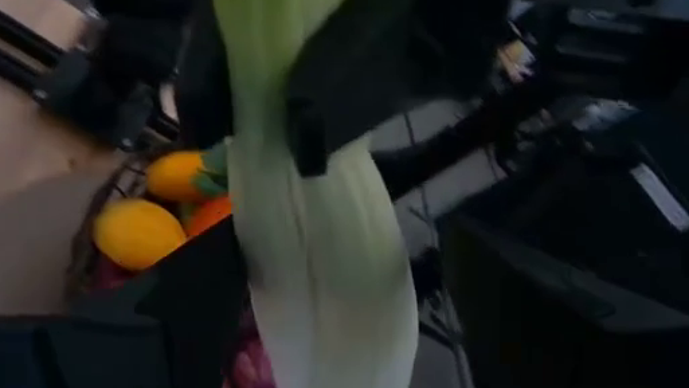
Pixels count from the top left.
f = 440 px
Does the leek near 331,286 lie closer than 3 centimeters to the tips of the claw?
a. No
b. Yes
b. Yes

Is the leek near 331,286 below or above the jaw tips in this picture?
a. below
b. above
a. below

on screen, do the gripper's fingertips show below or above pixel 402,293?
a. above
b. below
a. above

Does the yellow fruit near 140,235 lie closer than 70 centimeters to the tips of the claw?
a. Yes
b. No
a. Yes

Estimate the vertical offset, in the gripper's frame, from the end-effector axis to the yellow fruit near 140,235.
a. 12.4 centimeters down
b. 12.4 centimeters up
a. 12.4 centimeters down

